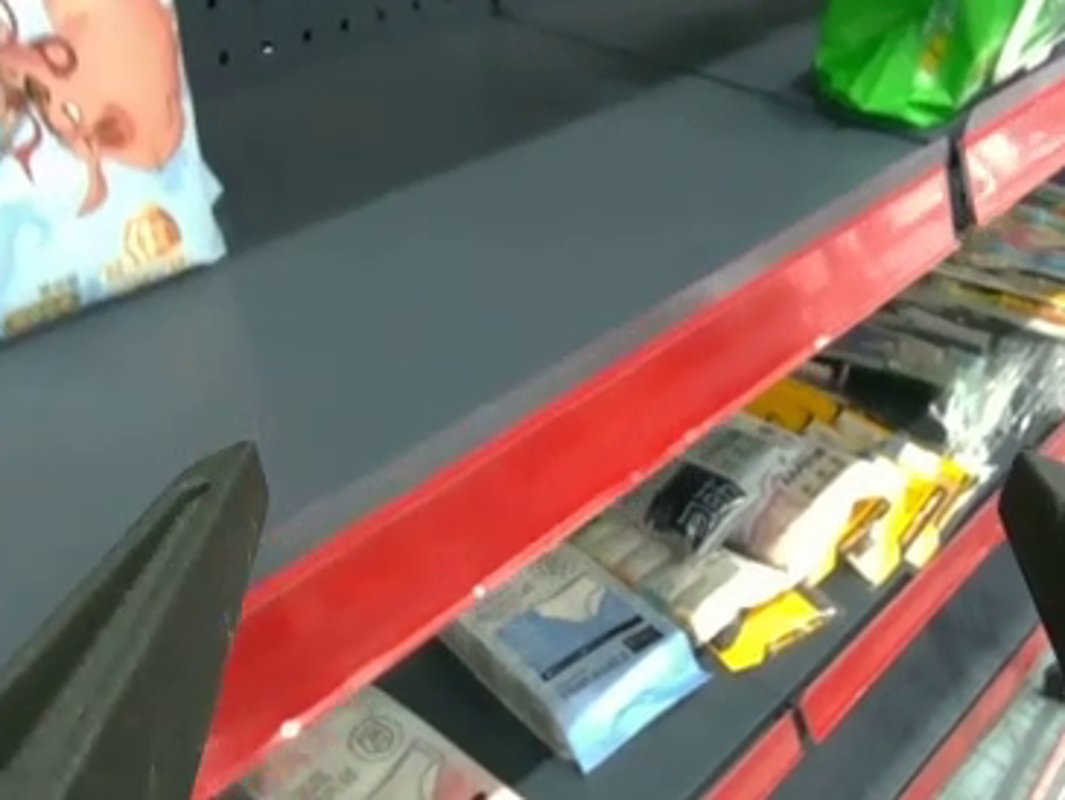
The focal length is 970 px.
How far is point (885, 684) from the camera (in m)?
1.131
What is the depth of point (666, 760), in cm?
66.9
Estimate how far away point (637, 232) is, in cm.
36.5
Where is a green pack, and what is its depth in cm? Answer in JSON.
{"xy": [923, 39], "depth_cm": 41.9}
